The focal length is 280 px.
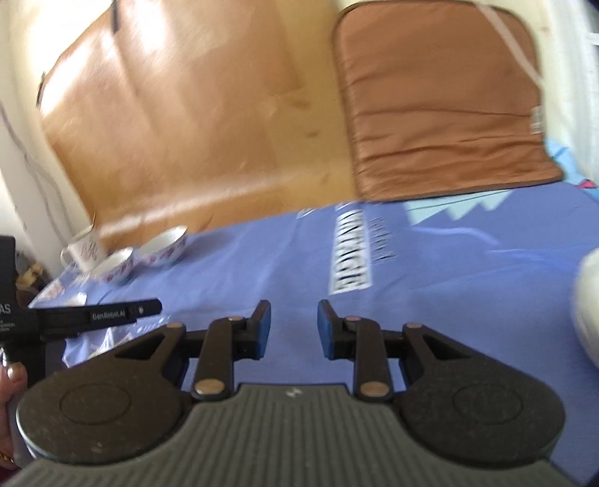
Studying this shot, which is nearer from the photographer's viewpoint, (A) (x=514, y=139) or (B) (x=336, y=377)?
(B) (x=336, y=377)

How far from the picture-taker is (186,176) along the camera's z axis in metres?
0.530

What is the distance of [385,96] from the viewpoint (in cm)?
36.9

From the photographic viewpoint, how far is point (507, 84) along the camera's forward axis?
0.299 metres

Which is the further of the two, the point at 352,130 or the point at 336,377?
the point at 352,130

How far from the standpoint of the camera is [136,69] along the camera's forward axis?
0.416 meters

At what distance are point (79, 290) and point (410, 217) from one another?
0.606 m

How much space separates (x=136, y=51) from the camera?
394mm

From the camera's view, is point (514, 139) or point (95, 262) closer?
point (514, 139)

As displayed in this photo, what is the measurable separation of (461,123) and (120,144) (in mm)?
674

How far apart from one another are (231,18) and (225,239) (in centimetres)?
37.6

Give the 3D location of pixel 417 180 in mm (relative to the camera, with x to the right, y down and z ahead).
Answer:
(195, -92, 392)

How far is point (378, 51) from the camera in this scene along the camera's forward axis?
330 mm

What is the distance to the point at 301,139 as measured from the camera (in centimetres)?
45.3

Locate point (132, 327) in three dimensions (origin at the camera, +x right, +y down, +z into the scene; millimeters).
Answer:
(-191, 105, 285)

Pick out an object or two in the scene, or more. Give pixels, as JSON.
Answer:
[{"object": "bowls", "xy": [116, 266]}]

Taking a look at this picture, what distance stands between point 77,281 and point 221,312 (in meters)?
0.481

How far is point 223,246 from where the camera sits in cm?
41.2
